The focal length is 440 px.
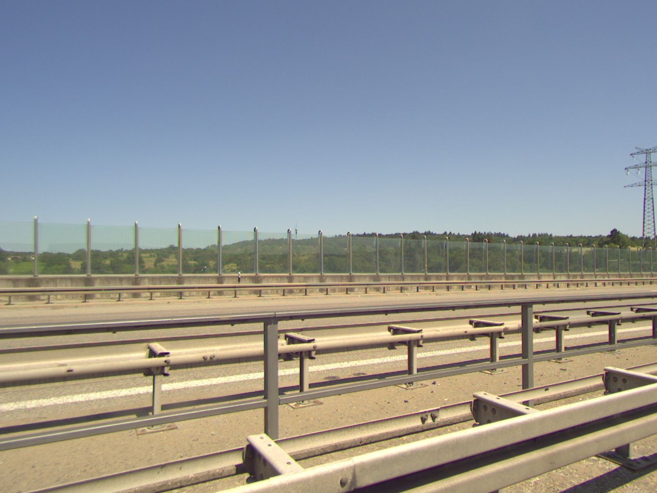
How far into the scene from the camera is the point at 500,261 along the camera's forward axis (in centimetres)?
3399

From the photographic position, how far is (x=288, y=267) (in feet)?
82.7

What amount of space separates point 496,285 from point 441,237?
17.9 ft

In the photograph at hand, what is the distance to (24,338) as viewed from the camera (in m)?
9.13

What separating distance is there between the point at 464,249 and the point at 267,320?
23445mm

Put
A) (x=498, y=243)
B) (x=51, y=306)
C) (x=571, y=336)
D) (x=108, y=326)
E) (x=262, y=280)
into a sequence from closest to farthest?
(x=571, y=336)
(x=108, y=326)
(x=51, y=306)
(x=262, y=280)
(x=498, y=243)

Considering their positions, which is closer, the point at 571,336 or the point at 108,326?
the point at 571,336

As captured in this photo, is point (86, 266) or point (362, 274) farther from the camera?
point (362, 274)

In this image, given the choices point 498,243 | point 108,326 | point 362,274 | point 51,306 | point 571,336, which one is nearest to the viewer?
point 571,336

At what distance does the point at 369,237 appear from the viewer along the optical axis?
2812 cm

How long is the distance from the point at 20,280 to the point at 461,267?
2625cm

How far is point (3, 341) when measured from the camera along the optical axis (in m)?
8.71

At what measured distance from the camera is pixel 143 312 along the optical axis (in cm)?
1459

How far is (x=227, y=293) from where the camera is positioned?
23173 millimetres

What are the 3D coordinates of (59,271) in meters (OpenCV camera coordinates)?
(-11.87, 1.07, 19.92)

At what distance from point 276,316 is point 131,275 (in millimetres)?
11323

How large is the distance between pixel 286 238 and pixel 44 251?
11.4 meters

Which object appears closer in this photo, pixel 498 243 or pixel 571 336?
pixel 571 336

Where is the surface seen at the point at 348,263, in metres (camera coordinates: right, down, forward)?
(1.27, 1.02, 27.29)

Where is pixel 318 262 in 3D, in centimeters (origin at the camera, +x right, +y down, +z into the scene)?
(-56, 91, 2614)

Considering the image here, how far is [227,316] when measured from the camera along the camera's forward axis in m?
13.1

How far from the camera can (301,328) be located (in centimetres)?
1018

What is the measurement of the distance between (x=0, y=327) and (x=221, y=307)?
675 cm
